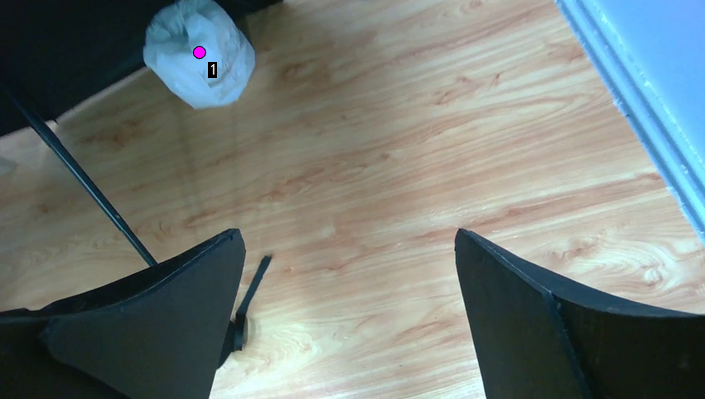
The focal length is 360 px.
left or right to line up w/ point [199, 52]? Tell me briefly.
From the hand's current position, point [199, 52] is to the left.
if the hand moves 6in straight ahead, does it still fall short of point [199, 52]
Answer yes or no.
yes
